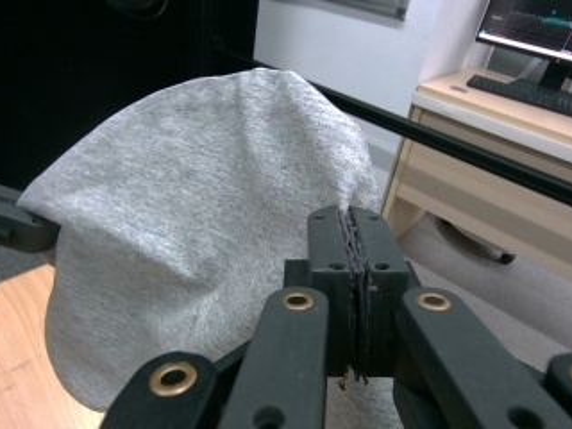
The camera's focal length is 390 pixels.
Operator: Which is nearest the camera out of the grey hat at pixel [192, 242] and the spot at pixel [72, 124]?
[A] the grey hat at pixel [192, 242]
[B] the spot at pixel [72, 124]
Robot: A
Operator: Report the depth value at the spot at pixel [469, 136].
[A] 116.2cm
[B] 216.6cm
Robot: A
Operator: Could you estimate how far the spot at pixel [571, 251] is from the camera?
[A] 110.9cm
[B] 50.7cm
[C] 531.1cm
[D] 242.7cm
Robot: A
Operator: Compare the depth of the spot at pixel [433, 59] and the spot at pixel [295, 227]. Which is farther?
[A] the spot at pixel [295, 227]
[B] the spot at pixel [433, 59]
Robot: B
Operator: What's the length of the vector from the grey hat at pixel [192, 242] to the spot at pixel [571, 251]?
[A] 129.5cm
[B] 73.6cm
Robot: A
Operator: How do the spot at pixel [4, 24] and the spot at pixel [569, 93] compare, which is closer to the camera?
[A] the spot at pixel [4, 24]
[B] the spot at pixel [569, 93]
Robot: A
Operator: Determine the distance from the spot at pixel [72, 124] to the spot at pixel [469, 136].
[A] 78.0cm
[B] 125.3cm
Robot: B
